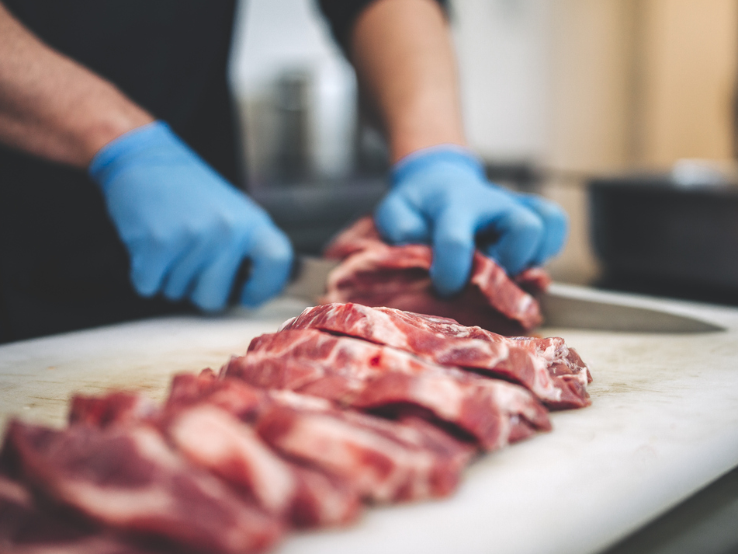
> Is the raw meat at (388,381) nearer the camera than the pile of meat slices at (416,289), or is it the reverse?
The raw meat, it seems.
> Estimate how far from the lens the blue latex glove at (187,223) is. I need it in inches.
Depth: 25.2 in.
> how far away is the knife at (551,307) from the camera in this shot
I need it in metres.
0.695 m, roughly.
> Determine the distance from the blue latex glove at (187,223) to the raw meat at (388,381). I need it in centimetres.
My estimate is 21.2 cm.
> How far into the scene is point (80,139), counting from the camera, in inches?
Maybe 25.4 in.
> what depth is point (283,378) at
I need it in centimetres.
That's 50.5 cm.
